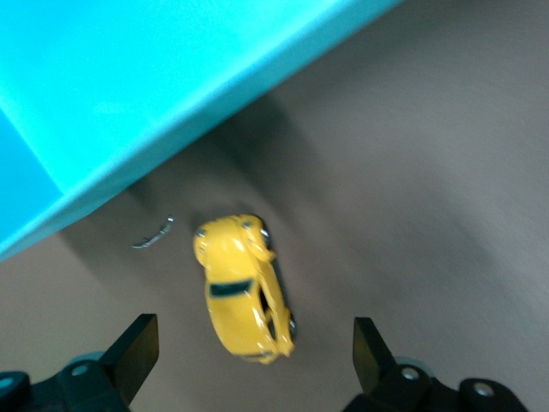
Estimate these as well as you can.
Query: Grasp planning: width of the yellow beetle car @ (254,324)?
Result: approximately 49 mm
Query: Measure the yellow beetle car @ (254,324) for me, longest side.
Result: approximately 103 mm
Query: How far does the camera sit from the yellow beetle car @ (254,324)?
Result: approximately 209 mm
